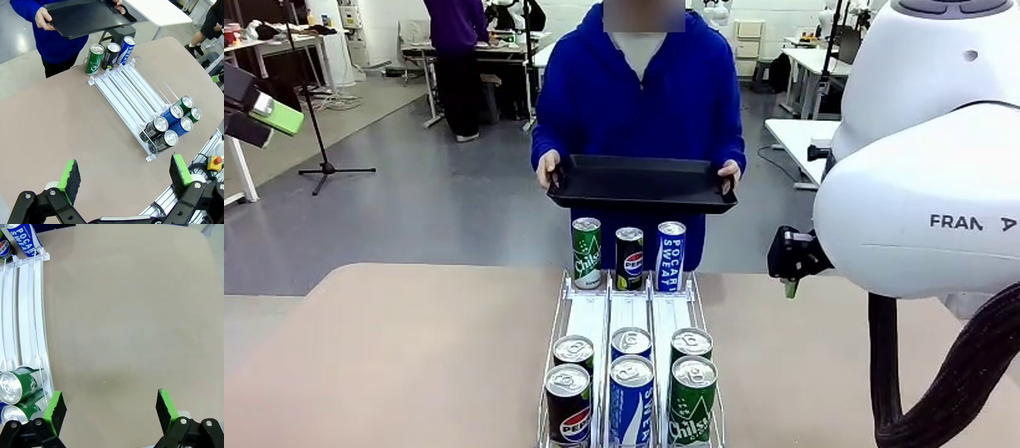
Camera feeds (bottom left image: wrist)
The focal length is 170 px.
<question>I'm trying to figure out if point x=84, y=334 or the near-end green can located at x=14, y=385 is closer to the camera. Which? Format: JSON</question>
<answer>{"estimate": "near-end green can located at x=14, y=385"}</answer>
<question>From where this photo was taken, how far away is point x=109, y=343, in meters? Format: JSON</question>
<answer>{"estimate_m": 0.375}</answer>
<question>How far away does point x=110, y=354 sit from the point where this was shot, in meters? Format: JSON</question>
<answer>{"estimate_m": 0.373}</answer>
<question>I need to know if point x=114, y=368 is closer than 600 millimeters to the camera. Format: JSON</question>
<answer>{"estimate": true}</answer>
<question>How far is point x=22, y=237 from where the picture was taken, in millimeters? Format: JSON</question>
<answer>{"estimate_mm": 294}</answer>
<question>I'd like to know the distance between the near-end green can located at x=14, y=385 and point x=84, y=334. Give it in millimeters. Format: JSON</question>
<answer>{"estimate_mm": 193}</answer>
